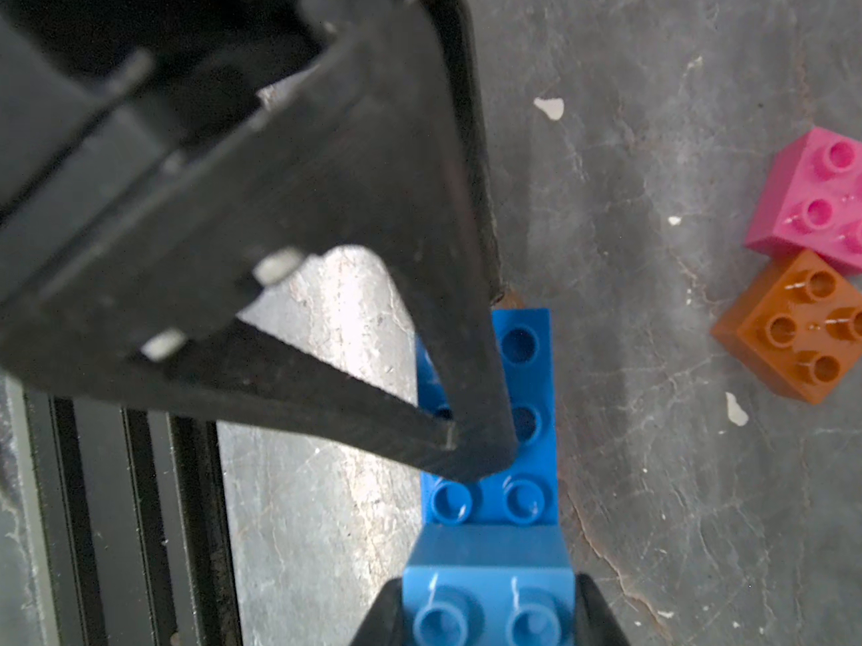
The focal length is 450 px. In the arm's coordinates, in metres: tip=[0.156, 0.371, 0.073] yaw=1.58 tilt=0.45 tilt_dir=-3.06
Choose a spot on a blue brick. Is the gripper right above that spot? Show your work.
Blue brick: pixel (486, 644)
Going straight down, the gripper lands at: (489, 600)
Gap right in the image ~ 0.000 m
Gap up in the image ~ 0.001 m
Image right, in the arm's axes = (cos(yaw), sin(yaw)) = (cos(1.58), sin(1.58)) = (-0.009, 1.000)
Image up, in the arm's axes = (-sin(yaw), cos(yaw)) = (-1.000, -0.009)
Move = gap right * image right + gap up * image up = 0.000 * (-0.009, 1.000) + 0.001 * (-1.000, -0.009) = (-0.001, 0.000) m
Goal = tip + move = (0.156, 0.371) + (-0.001, 0.000) = (0.155, 0.371) m
Distance to move = sqrt((-0.001)**2 + 0.000**2) = 0.001 m
Lined up (within 0.02 m)? 0.001 < 0.02, so yes
